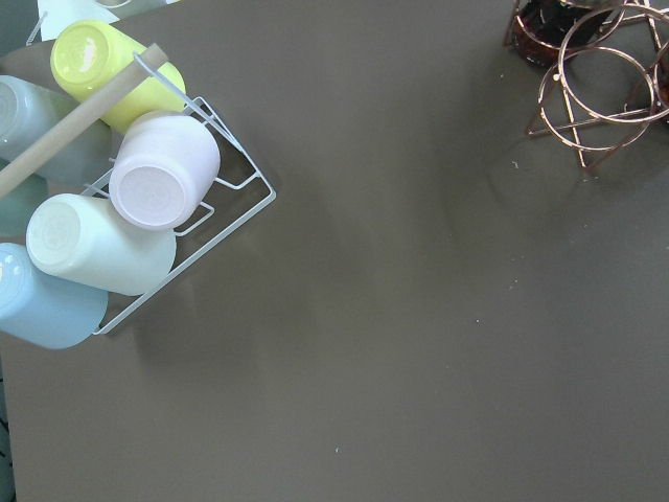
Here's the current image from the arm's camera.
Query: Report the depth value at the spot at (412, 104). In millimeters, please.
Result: 471 mm
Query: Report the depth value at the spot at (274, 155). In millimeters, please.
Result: 488 mm
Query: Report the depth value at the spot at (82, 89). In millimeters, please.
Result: 334 mm
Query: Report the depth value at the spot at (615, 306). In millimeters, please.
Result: 416 mm
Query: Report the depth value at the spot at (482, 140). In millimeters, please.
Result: 455 mm
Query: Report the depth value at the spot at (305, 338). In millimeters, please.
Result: 458 mm
